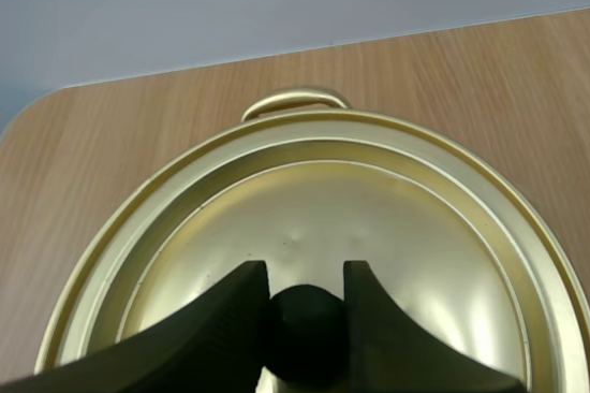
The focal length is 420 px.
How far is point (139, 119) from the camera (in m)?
0.32
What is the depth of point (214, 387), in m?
0.08
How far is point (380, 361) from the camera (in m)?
0.06
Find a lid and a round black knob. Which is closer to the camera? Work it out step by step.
Lid: pixel (311, 190), depth ≈ 16.0 cm
Round black knob: pixel (306, 330), depth ≈ 10.8 cm
Compare the depths: 10.8 < 16.0
Closer: round black knob
